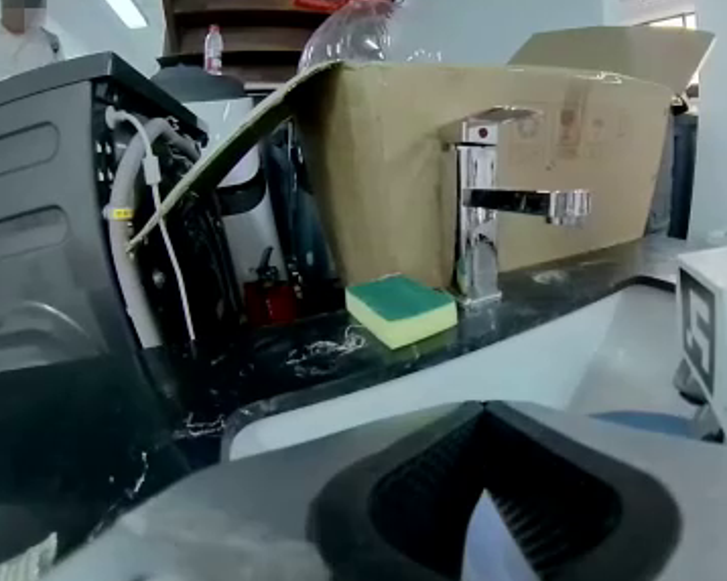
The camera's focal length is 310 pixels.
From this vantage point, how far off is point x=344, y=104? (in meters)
0.261 m.

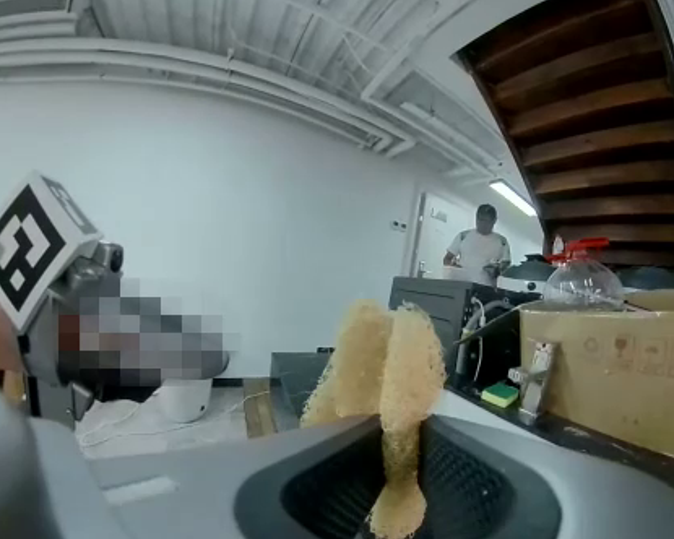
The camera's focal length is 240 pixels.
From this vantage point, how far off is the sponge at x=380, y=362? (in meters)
0.098 m.

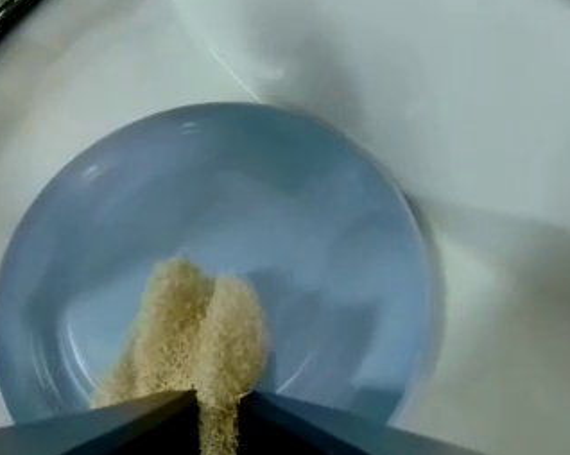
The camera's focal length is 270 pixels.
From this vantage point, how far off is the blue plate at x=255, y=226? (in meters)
0.180 m.

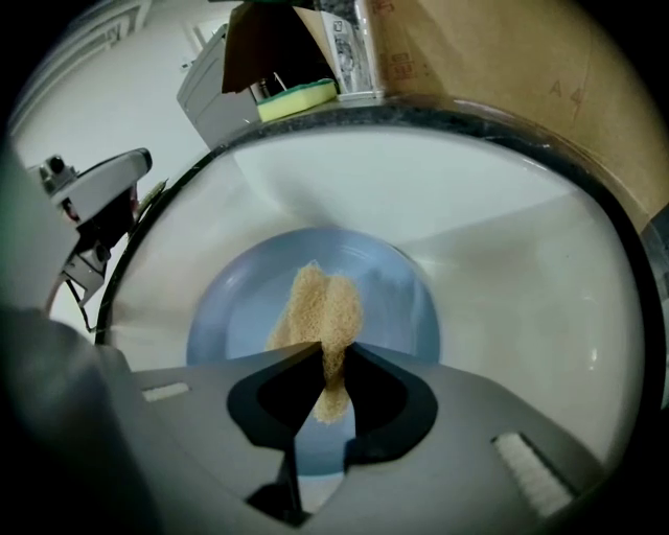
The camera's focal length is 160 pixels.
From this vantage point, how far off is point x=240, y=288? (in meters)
0.182 m.

